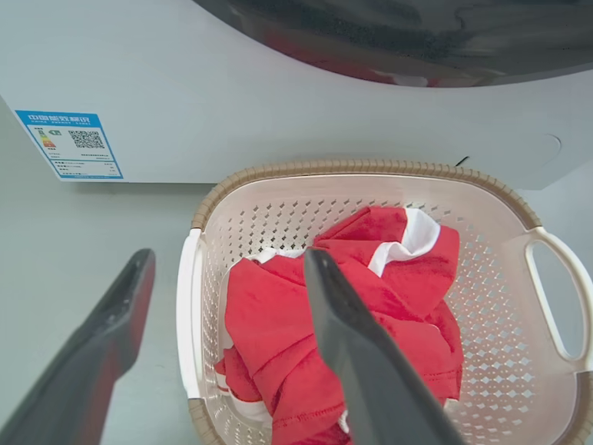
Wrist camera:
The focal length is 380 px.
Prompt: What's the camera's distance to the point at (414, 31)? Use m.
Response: Its depth is about 0.24m.

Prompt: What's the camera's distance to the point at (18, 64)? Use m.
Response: Its depth is about 0.24m.

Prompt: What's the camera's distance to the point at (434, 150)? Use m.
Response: Its depth is about 0.41m.

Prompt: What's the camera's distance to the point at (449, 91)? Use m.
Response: Its depth is about 0.33m.

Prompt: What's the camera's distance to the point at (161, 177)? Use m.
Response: Its depth is about 0.40m.

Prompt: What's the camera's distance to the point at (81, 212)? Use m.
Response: Its depth is about 0.41m.

